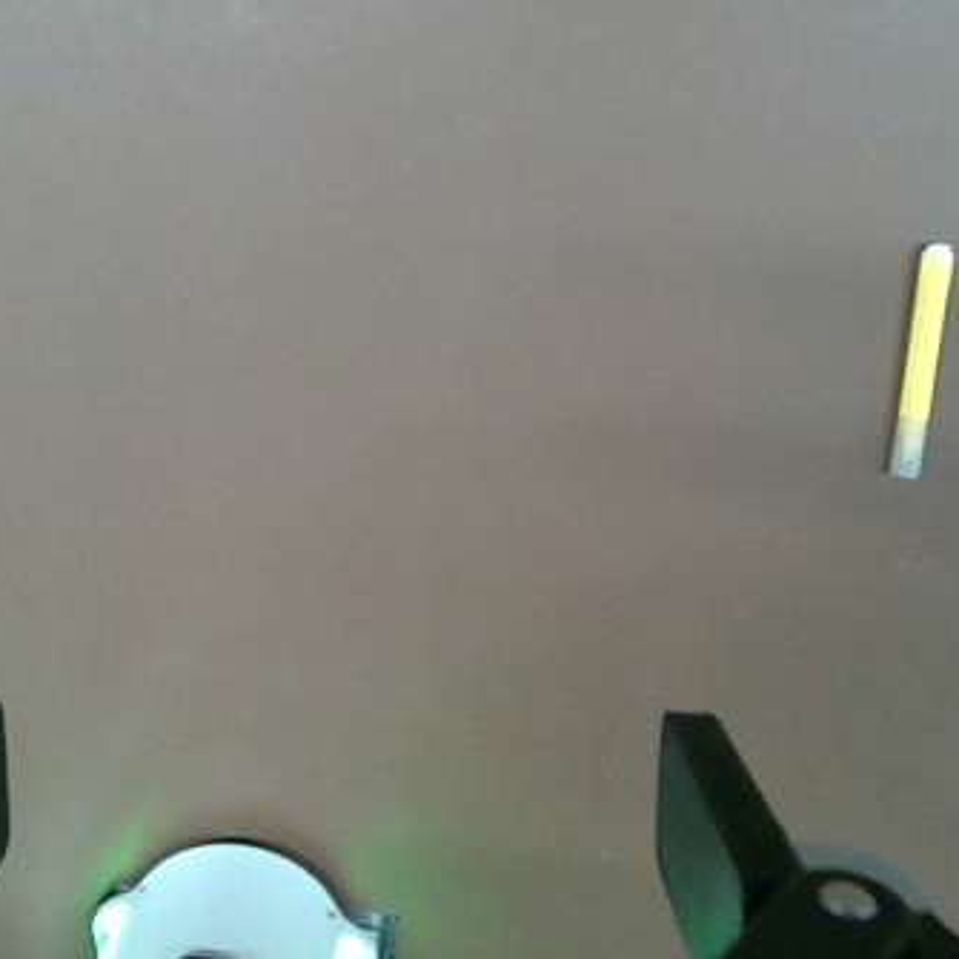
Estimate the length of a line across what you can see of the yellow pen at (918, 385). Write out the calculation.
Physical span ≈ 13.1 cm
Edge pixels: (905, 477), (939, 245)
Span in pixels = √((939 − 905)² + (477 − 245)²) = 234 px
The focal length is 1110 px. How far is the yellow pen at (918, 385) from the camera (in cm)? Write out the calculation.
Depth = focal length × physical span / span in pixels = 1110 × 13.1 / 234 = 62.1 cm
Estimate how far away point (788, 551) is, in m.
0.647
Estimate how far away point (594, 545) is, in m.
0.654
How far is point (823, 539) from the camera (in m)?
0.644
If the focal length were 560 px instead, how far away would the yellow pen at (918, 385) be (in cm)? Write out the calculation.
Depth = focal length × physical span / span in pixels = 560 × 13.1 / 234 = 31.4 cm
